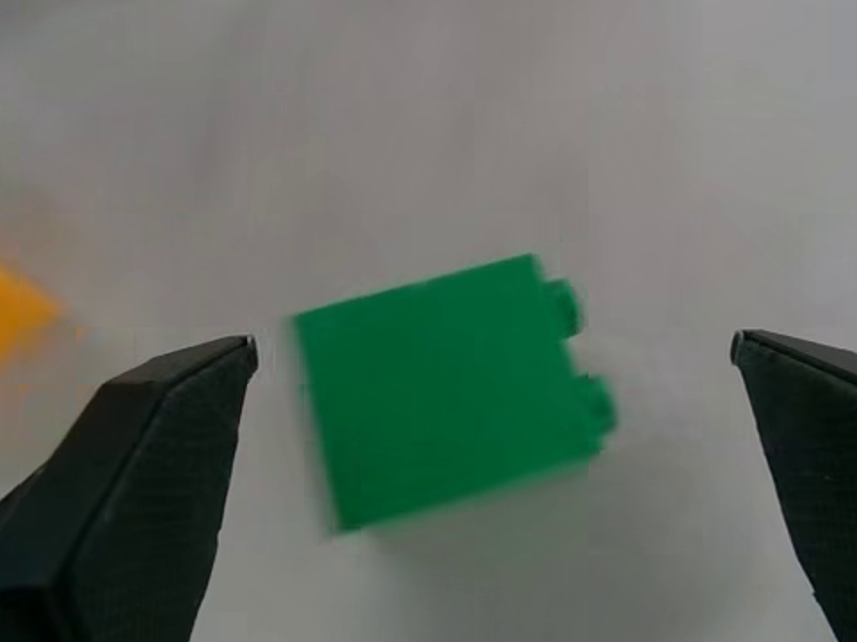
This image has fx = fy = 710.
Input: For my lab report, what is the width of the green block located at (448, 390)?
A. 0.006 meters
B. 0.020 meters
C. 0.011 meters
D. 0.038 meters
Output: D
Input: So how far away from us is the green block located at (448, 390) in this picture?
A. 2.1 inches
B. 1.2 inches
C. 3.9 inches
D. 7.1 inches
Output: C
